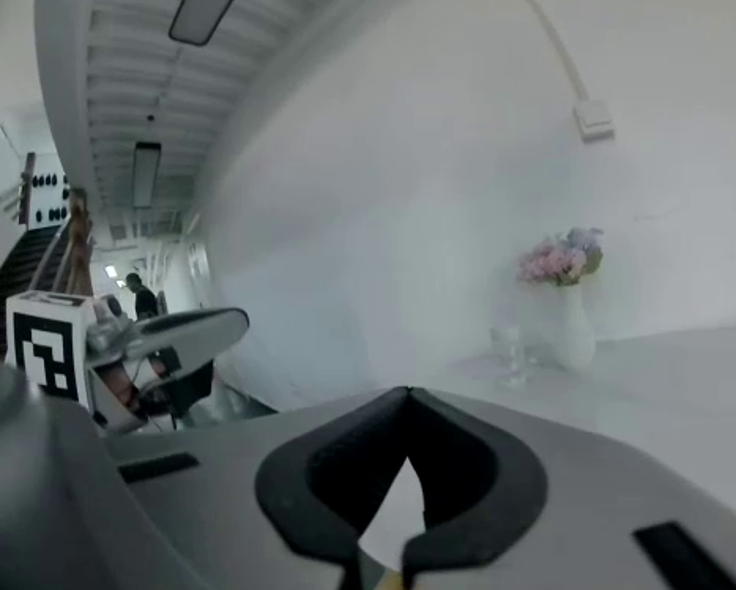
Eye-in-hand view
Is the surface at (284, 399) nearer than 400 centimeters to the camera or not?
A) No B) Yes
B)
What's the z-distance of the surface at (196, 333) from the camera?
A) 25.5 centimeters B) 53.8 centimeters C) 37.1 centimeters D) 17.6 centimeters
D)
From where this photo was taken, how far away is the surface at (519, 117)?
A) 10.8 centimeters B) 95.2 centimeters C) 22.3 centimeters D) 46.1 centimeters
D)
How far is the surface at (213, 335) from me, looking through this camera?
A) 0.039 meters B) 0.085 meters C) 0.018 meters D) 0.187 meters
D)
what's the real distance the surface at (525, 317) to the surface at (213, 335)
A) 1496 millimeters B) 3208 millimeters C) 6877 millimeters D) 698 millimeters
D)
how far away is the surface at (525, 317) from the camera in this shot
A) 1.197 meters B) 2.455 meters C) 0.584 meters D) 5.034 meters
C)
